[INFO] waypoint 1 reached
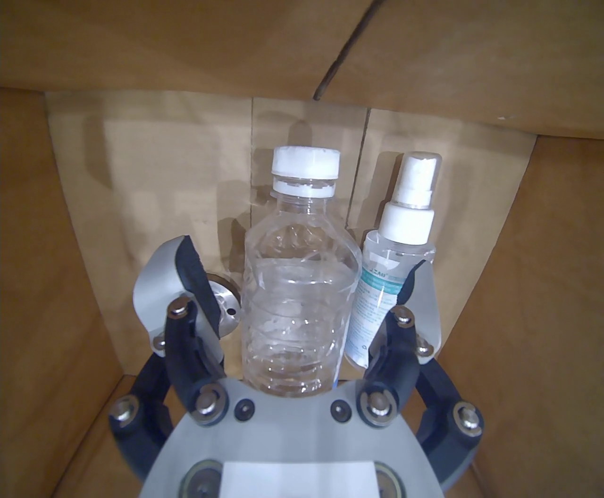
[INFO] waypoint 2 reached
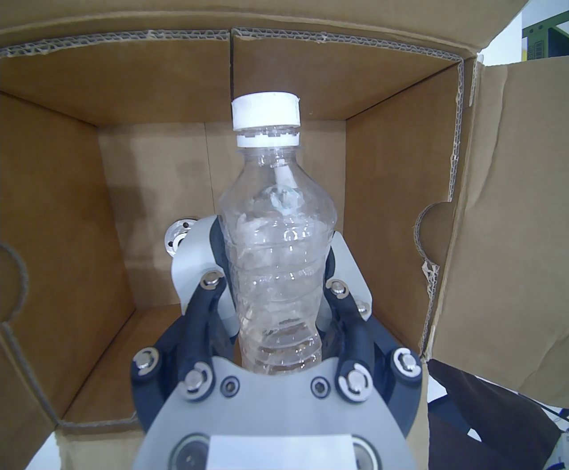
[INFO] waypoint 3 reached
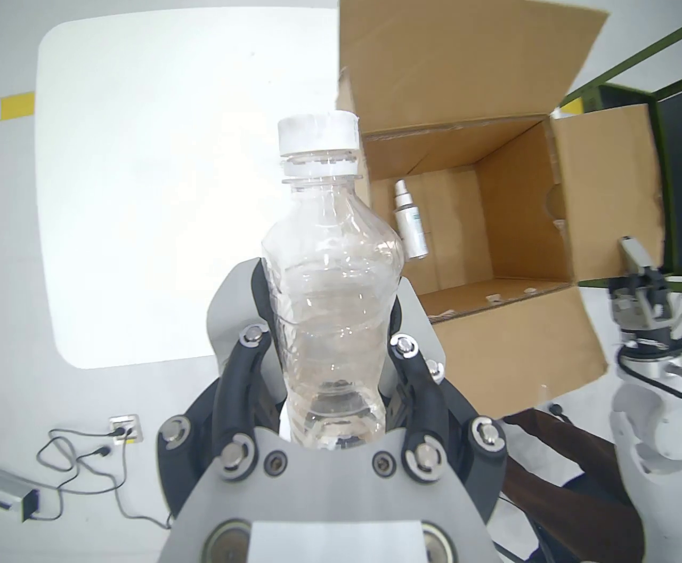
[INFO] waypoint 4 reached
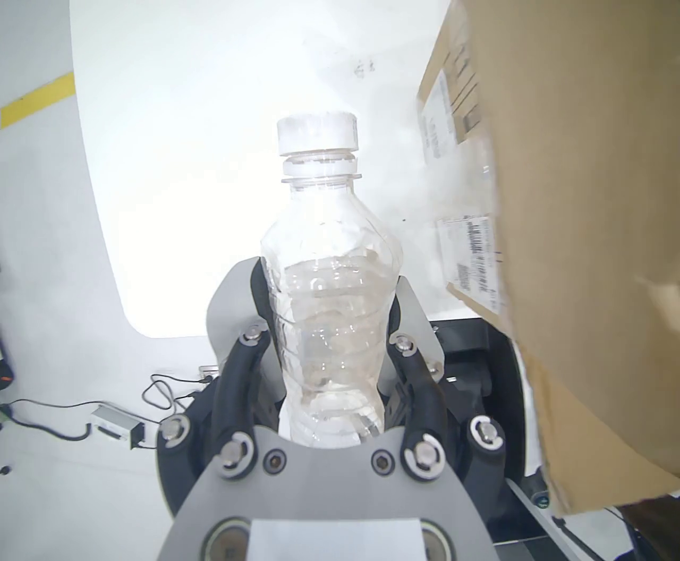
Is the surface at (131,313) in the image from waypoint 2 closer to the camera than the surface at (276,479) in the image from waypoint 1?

Nope

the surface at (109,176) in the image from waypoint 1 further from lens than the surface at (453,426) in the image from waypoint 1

Yep

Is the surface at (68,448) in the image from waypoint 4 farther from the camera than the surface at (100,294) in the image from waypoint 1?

Yep

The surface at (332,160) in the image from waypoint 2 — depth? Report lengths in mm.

274 mm

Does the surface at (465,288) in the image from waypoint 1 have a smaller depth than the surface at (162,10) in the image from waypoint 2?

Nope

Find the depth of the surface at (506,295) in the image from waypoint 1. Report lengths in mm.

150 mm

